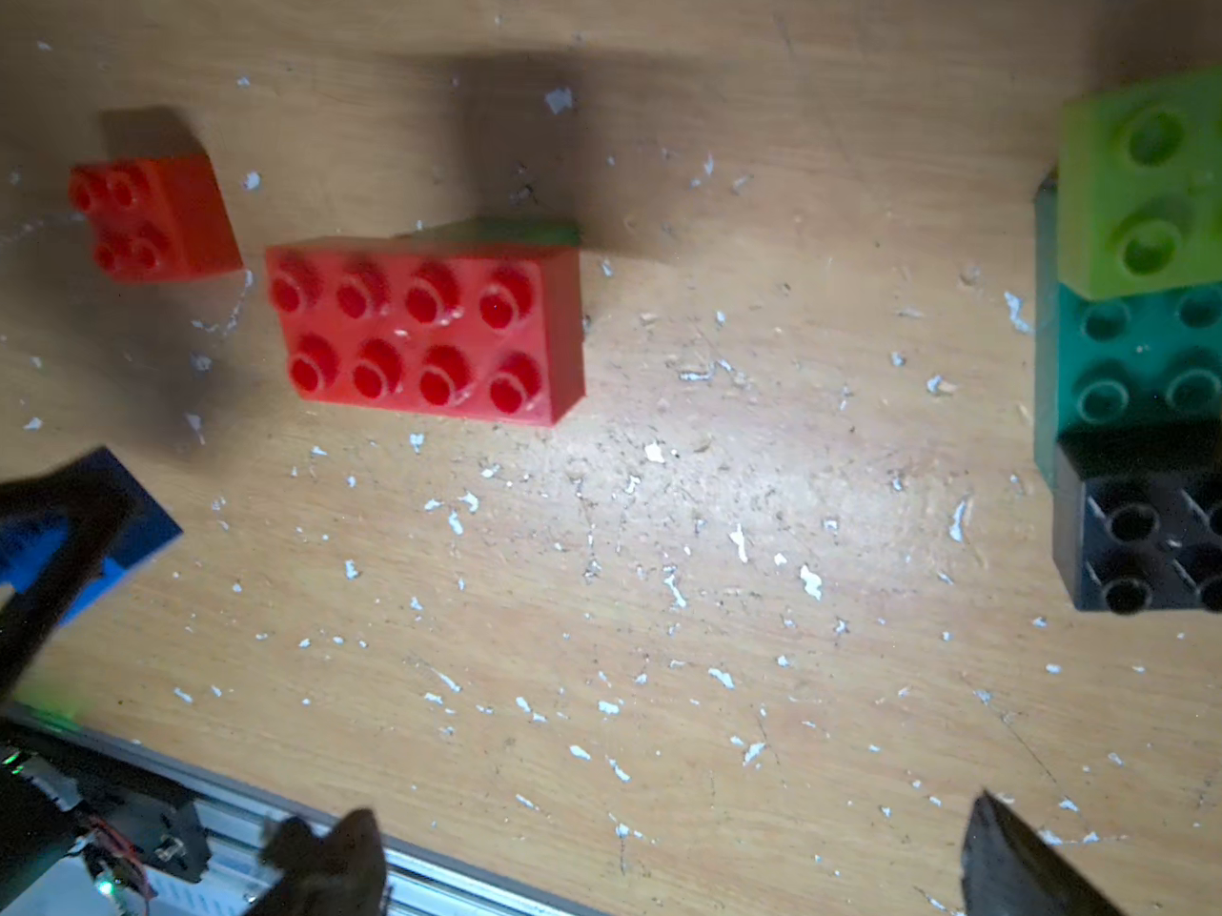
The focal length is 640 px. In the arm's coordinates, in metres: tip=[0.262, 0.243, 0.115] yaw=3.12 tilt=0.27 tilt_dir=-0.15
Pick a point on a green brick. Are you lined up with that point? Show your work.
Green brick: pixel (1191, 155)
Where the gripper would land: (759, 502)
Error right in the picture ≈ 0.068 m
Error up in the picture ≈ 0.086 m
Picture right, in the arm's axes = (cos(yaw), sin(yaw)) = (cos(3.12), sin(3.12)) = (-1.000, 0.022)
Picture up, in the arm's axes = (-sin(yaw), cos(yaw)) = (-0.022, -1.000)
Move = error right × picture right + error up × picture up = 0.068 × (-1.000, 0.022) + 0.086 × (-0.022, -1.000) = (-0.070, -0.085) m
Target = tip + move = (0.262, 0.243) + (-0.070, -0.085) = (0.192, 0.158) m
Length of the move = √((-0.070)² + (-0.085)²) = 0.110 m
Lined up (within 0.02 m)? 0.110 ≥ 0.02, so no
